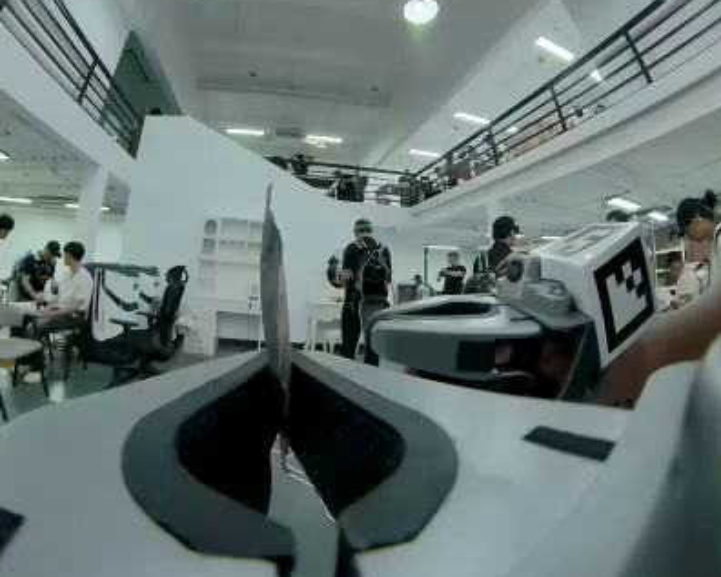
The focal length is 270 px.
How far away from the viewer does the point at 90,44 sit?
4.614 feet

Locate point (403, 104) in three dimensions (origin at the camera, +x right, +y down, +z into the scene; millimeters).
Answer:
(1558, -5306, 7179)

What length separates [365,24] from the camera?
4.250 m

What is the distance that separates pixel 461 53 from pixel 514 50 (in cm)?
117.8

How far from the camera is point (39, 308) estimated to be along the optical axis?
1645 millimetres

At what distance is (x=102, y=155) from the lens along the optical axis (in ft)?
7.797

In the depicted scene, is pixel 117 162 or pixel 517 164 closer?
pixel 117 162

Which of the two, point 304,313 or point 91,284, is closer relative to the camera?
point 91,284

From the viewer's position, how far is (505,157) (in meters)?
5.299

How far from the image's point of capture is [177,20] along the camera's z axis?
304.3 cm

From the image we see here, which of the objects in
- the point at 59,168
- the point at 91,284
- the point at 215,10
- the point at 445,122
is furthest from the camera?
the point at 445,122

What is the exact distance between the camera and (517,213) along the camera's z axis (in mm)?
6436

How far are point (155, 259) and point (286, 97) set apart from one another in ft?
20.469

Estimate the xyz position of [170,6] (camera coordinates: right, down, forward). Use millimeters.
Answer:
(-3267, -5237, 2539)

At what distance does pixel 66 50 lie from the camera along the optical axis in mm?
1151

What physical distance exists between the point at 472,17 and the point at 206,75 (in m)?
6.705

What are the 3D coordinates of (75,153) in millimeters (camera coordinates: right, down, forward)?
(-3509, -1531, 1946)

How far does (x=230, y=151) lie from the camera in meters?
3.954

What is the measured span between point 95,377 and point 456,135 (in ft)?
36.819

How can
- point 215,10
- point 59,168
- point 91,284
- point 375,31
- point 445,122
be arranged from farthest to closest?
point 445,122 > point 375,31 > point 215,10 > point 59,168 > point 91,284

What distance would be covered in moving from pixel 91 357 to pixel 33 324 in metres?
1.161

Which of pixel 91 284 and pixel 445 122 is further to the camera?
pixel 445 122

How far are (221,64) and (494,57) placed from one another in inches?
259.03
